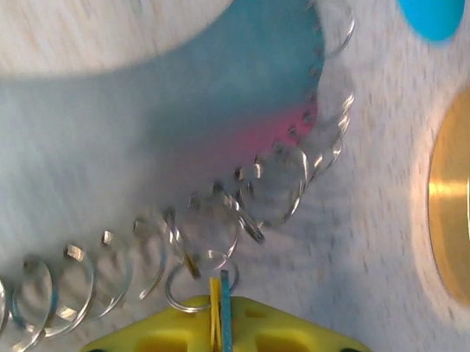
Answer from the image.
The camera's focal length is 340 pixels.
How far would the fingers have to move in a straight line to touch the thin key at (224, 323)?
2.4 cm

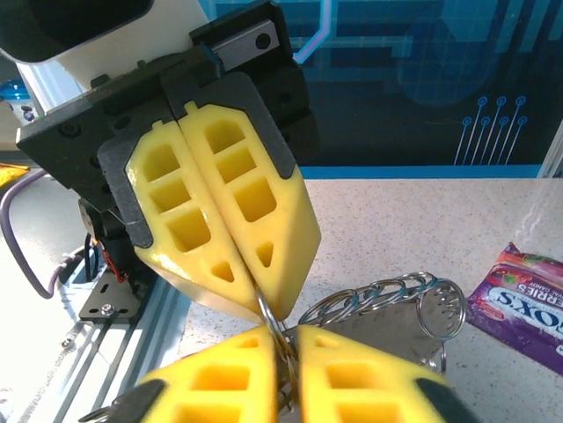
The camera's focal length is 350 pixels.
How far would the fingers have to move in a straight line to touch the packet at (521, 304)?
39.1 cm

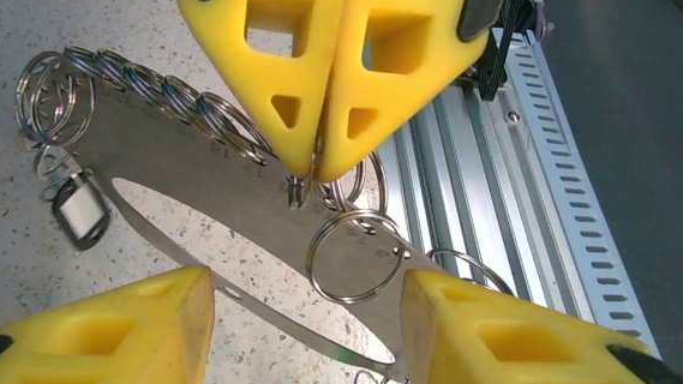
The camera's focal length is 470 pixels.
How far would the fingers have to move in a straight line to touch the aluminium rail at (517, 160)?
30.8 cm

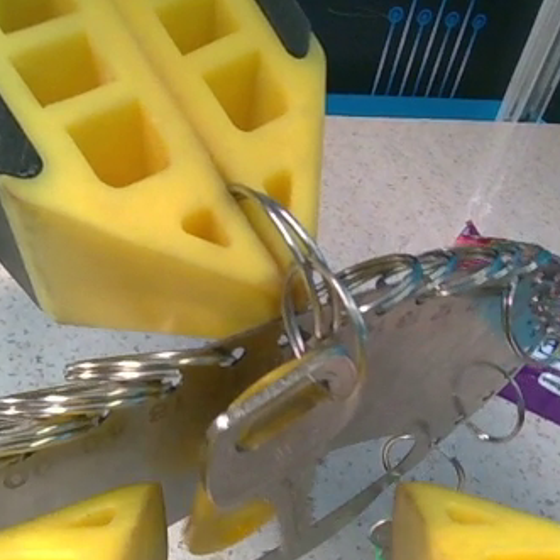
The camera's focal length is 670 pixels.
How far would the fingers have to move in a straight line to touch the key at (271, 425)?
1.4 cm

